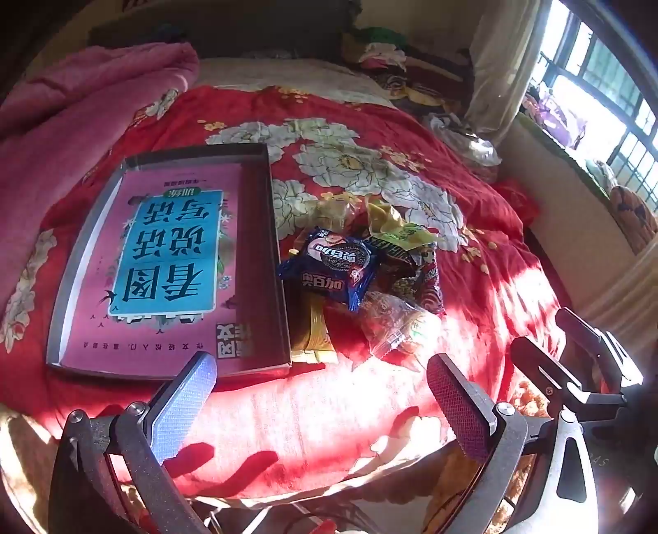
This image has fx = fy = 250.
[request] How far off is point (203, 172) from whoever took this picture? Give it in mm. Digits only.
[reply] 295
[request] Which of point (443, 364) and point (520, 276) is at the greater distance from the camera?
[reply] point (520, 276)
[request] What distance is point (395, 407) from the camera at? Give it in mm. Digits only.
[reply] 190
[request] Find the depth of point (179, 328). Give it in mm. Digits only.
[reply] 187
